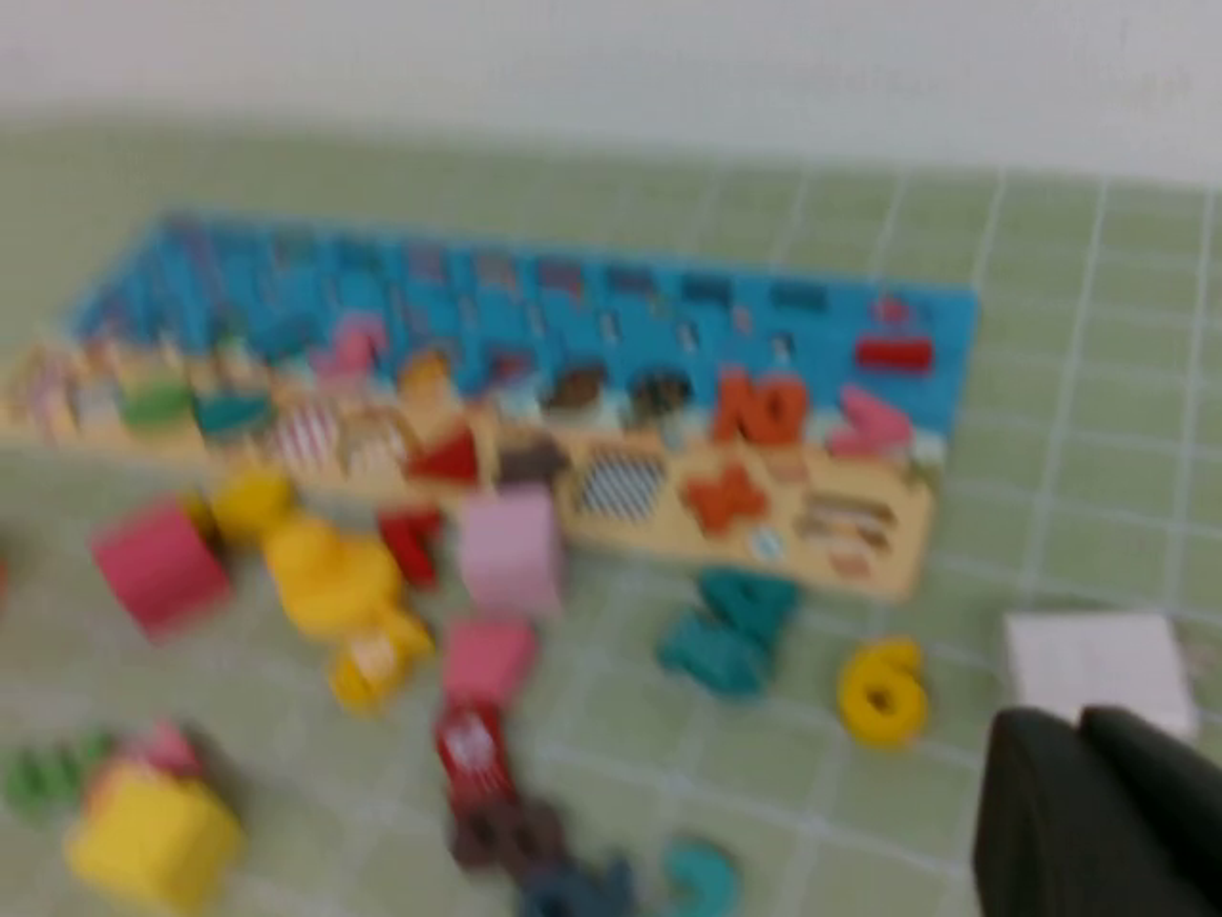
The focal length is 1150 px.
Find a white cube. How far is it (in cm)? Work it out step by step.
Position in the image: (1098, 661)
Endpoints: (1010, 674), (1185, 677)
Size in the image = sqrt((1185 - 1010)^2 + (677 - 674)^2) = 175 px
Physical size ≈ 5.5 cm
Distance from the camera = focal length * physical size / size in the image = 1150 * 5.5 / 175 = 36.1 cm
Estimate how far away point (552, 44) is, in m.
0.64
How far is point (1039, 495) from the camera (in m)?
0.47
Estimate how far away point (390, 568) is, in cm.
45.9
